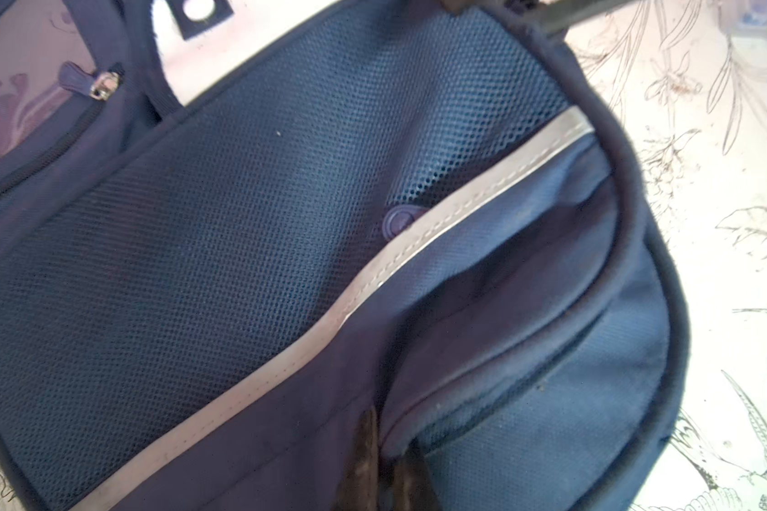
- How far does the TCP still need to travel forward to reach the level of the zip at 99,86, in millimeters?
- 107 mm
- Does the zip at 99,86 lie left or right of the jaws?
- left
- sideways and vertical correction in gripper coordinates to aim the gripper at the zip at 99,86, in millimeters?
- 135 mm left / 90 mm up
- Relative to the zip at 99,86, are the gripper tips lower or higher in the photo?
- lower
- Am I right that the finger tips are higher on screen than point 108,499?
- yes
